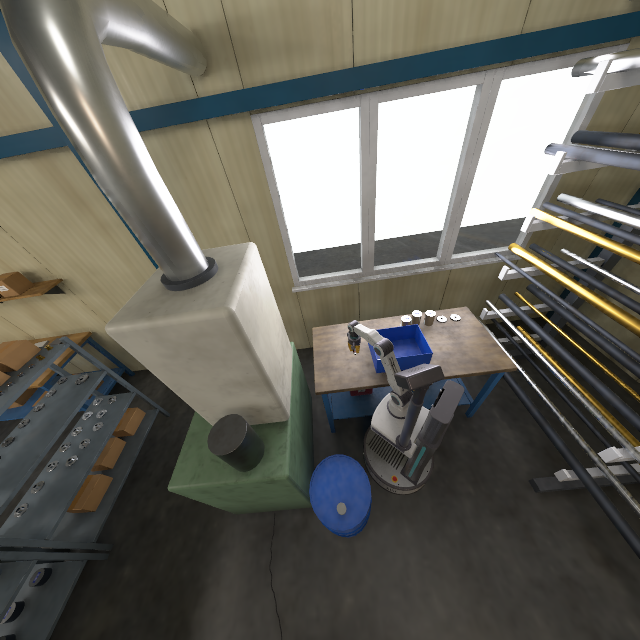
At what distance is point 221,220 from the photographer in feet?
6.43

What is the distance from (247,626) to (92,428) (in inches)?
78.02

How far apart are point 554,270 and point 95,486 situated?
407.7cm

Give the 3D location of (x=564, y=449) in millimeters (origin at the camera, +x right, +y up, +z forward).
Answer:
(1753, -928, 1615)

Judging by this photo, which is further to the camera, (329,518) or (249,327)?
(329,518)

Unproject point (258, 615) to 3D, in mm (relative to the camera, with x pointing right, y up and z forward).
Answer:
(-416, -1999, 1523)

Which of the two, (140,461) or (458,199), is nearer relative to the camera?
(458,199)

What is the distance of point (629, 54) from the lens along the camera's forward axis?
1028mm

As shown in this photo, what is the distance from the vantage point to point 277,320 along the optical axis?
1469 mm

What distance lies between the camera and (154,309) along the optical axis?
863 mm

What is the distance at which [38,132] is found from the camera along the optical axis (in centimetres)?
146.4

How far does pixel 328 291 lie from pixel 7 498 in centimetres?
269.5

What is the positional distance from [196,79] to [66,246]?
1852 mm

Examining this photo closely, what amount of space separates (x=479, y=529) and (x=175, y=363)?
237.4 centimetres

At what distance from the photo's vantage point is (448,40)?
134.3 centimetres

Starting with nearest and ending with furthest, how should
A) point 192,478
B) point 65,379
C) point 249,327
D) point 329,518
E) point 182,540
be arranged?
point 249,327
point 192,478
point 329,518
point 182,540
point 65,379

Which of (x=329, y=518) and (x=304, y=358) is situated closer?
(x=329, y=518)

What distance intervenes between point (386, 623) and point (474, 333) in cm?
206.5

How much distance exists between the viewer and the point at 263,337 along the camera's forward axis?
112.9 cm

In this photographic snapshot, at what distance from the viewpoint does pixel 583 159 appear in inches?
49.58

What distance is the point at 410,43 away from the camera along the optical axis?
1342 mm

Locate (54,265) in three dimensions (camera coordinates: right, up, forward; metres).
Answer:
(-2.537, 0.521, 2.152)

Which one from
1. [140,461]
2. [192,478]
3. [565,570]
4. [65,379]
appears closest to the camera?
[192,478]
